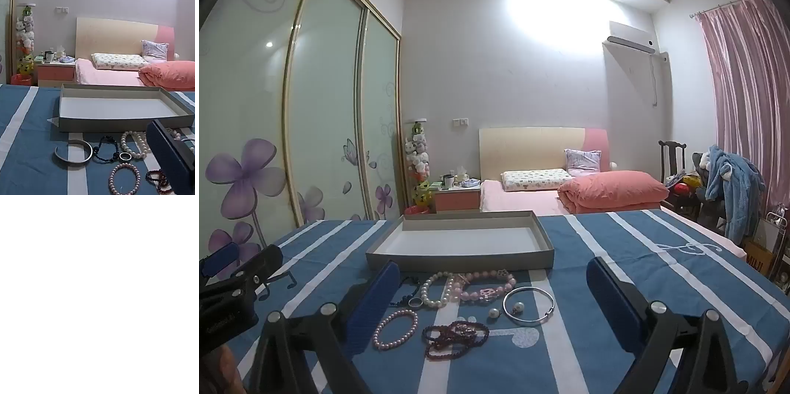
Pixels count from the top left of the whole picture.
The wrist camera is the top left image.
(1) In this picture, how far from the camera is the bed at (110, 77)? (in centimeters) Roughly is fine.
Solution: About 182 cm
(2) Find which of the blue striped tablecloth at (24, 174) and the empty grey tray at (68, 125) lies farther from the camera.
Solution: The empty grey tray
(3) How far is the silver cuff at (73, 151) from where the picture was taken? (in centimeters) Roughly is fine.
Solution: About 31 cm
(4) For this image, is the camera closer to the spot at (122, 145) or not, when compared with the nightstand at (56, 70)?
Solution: Yes
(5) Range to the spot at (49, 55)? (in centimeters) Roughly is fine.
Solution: About 217 cm
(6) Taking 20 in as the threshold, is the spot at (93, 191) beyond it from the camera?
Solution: No
